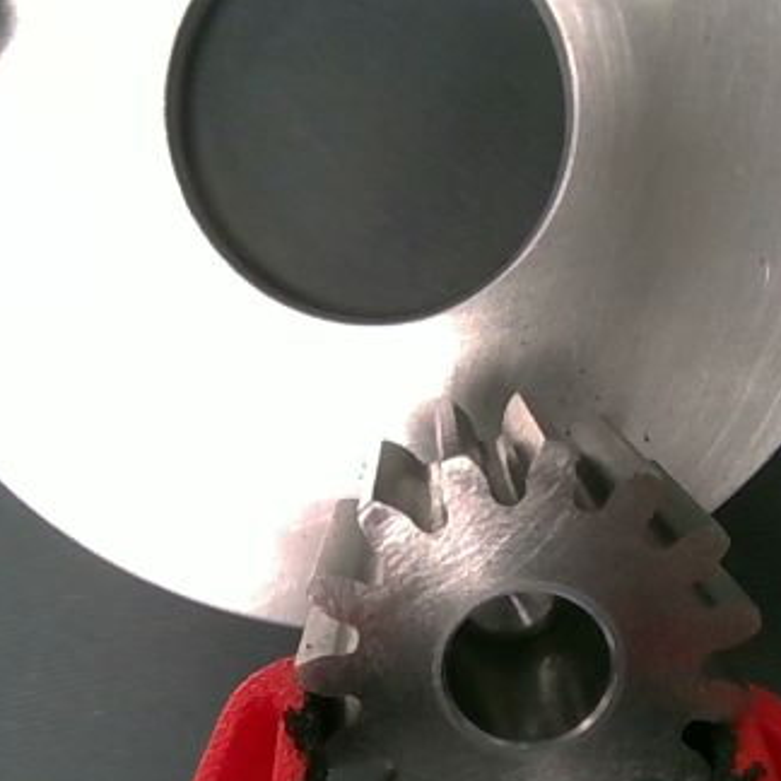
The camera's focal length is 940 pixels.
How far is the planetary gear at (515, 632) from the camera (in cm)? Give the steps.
Physical size ≈ 3.8 cm
Opposite edges: (328, 542), (695, 720)
Apparent size = sqrt((695 - 328)^2 + (720 - 542)^2) = 408 px
Distance from the camera = focal length * physical size / apparent size = 940 * 3.8 / 408 = 8.8 cm
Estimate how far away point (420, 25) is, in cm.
11.0
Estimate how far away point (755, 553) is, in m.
0.130
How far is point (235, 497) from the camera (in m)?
0.121
